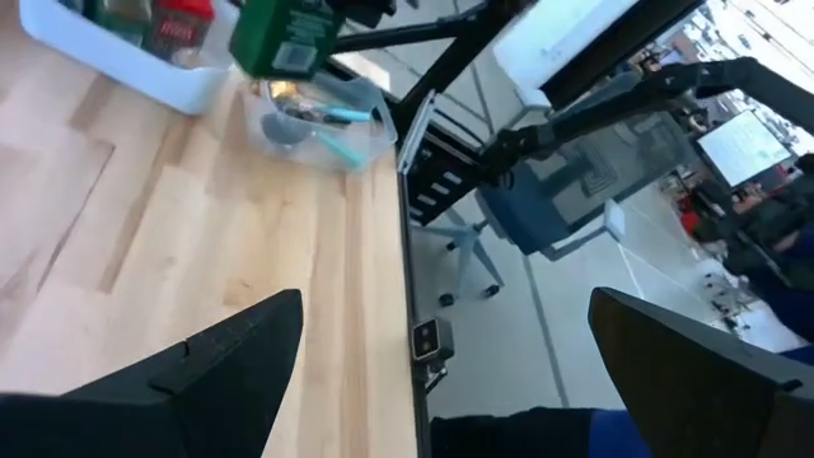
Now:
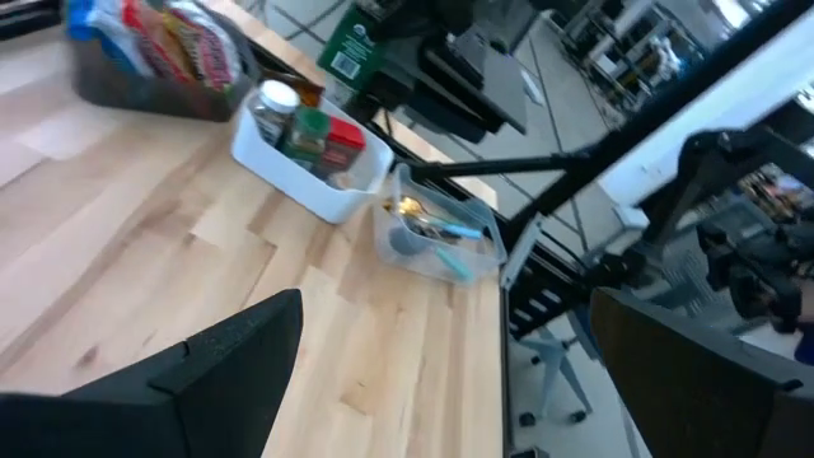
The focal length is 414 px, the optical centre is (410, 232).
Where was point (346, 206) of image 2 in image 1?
[200, 91]
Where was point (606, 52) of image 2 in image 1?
out of view
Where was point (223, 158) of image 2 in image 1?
[9, 33]
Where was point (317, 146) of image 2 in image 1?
[143, 13]
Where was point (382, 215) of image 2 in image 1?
[251, 101]
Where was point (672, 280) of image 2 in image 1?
[567, 155]
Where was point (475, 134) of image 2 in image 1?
[372, 17]
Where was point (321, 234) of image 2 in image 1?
[175, 128]
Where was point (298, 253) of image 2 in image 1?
[146, 152]
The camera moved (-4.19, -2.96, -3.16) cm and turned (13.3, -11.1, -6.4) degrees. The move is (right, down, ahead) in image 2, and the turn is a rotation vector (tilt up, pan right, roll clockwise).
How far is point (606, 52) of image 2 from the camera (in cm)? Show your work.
Match in image 1: out of view, so can't triangulate
Estimated depth ~ 489.5 cm
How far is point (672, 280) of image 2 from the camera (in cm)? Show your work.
Match in image 1: (567, 155)
Lens distortion: small
With the camera's turn undone = (567, 155) rotated by (-13.3, 11.1, 6.4) degrees = (668, 274)
Shift in y = 274 - 280 = -6 px, too small to triangulate
Estimated depth ~ 182.7 cm
